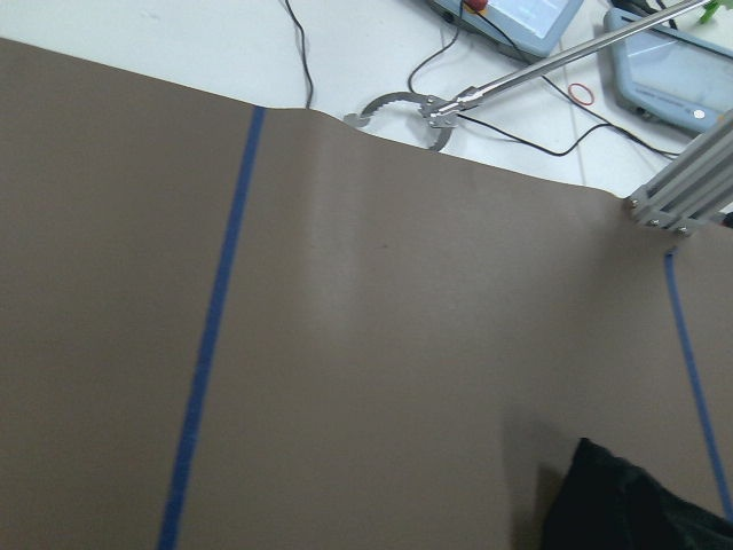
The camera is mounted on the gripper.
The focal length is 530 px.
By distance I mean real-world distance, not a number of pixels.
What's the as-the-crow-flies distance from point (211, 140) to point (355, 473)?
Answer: About 30.3 cm.
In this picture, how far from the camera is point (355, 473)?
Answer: Maybe 35.4 cm.
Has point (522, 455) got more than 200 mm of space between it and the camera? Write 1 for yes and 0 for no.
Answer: 1
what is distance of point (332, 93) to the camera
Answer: That's 67.2 cm.
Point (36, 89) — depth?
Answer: I'd say 46.1 cm.
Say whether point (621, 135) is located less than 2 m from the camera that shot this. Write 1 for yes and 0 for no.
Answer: 1
